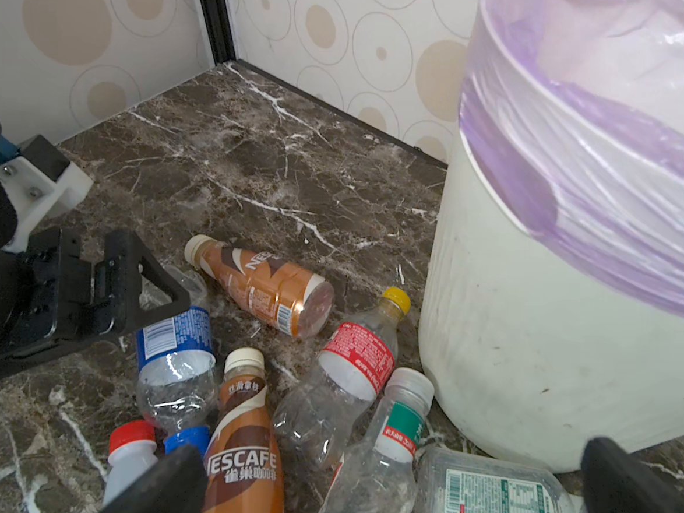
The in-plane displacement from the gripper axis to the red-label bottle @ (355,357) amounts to 1.1 in left and 5.5 in down.
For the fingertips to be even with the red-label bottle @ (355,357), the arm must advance 7.2 in.
